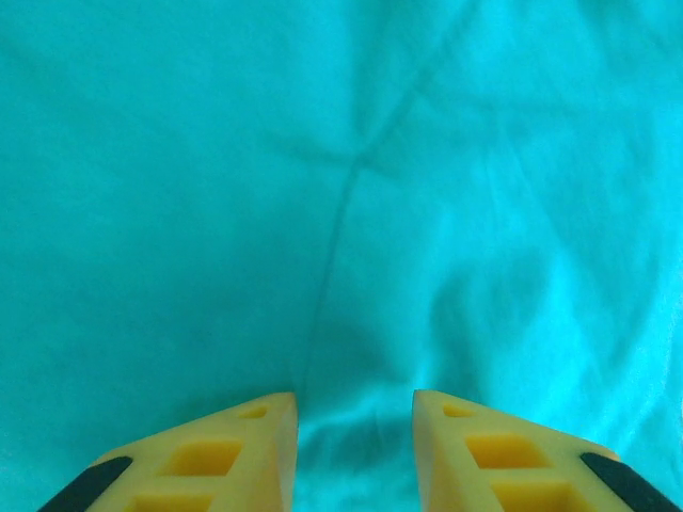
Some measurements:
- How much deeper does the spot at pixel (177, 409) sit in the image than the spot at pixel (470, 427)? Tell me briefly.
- The spot at pixel (177, 409) is 2.5 cm farther back.
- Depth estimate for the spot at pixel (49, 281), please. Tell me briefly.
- Close to 8.1 cm.
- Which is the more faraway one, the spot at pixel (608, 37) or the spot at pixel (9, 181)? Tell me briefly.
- The spot at pixel (608, 37) sits farther back.
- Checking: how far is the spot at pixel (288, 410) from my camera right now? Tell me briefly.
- Maybe 8.3 cm.
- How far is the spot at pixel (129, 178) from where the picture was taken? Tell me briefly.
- Around 7.8 cm.
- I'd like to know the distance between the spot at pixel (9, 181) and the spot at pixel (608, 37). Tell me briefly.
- Somewhere around 13.1 cm.
